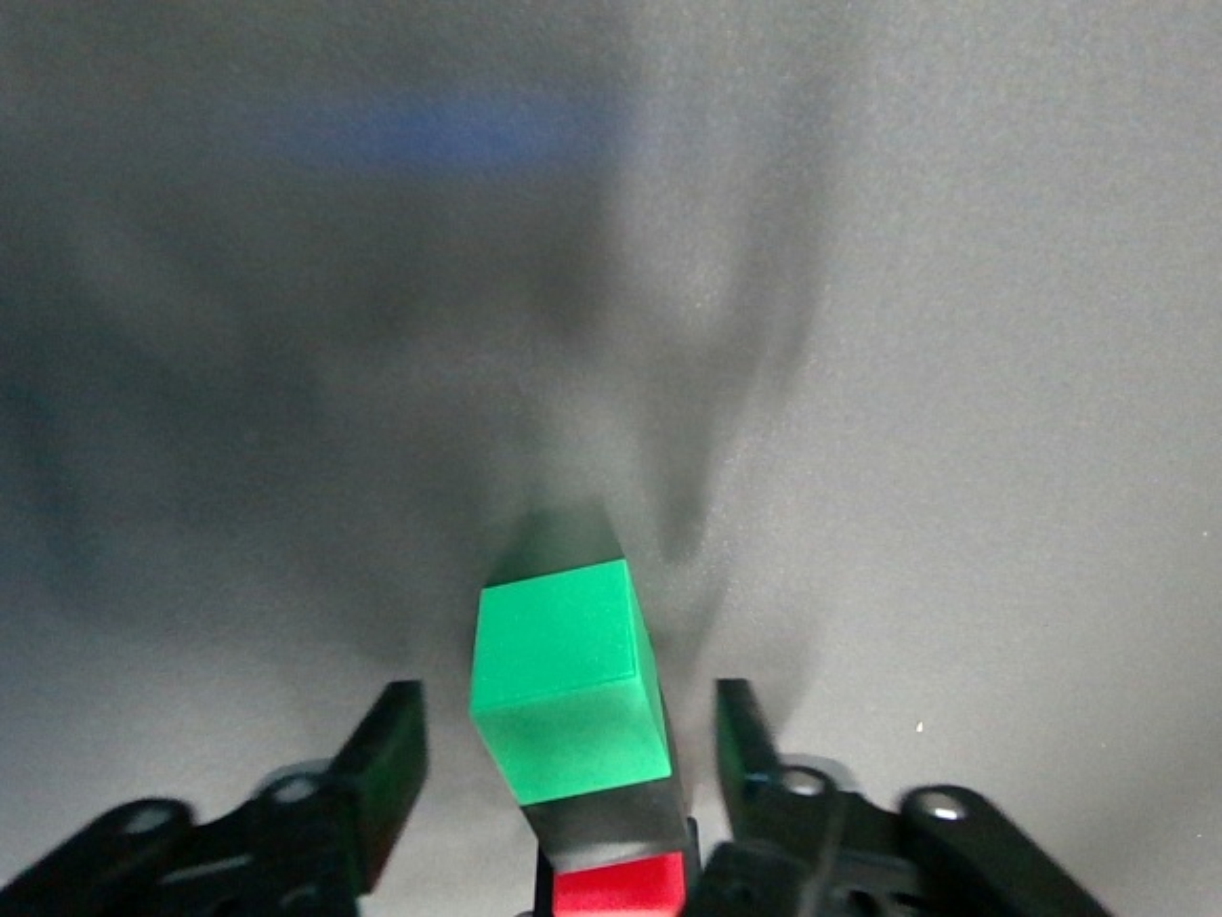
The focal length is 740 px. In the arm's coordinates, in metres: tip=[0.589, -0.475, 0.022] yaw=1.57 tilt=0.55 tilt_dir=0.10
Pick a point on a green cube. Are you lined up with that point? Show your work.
Green cube: pixel (566, 698)
Going straight down, the gripper lands at: (570, 746)
Offset right in the picture ~ 0.000 m
Offset up in the picture ~ 0.025 m
Picture right, in the arm's axes = (cos(yaw), sin(yaw)) = (cos(1.57), sin(1.57)) = (0.001, 1.000)
Picture up, in the arm's axes = (-sin(yaw), cos(yaw)) = (-1.000, 0.001)
Move = offset right * picture right + offset up * picture up = 0.000 * (0.001, 1.000) + 0.025 * (-1.000, 0.001) = (-0.025, 0.000) m
New position = tip + move = (0.589, -0.475) + (-0.025, 0.000) = (0.564, -0.475) m
Distance to move = sqrt((-0.025)**2 + 0.000**2) = 0.025 m
Lined up (within 0.02 m)? 0.025 >= 0.02, so no
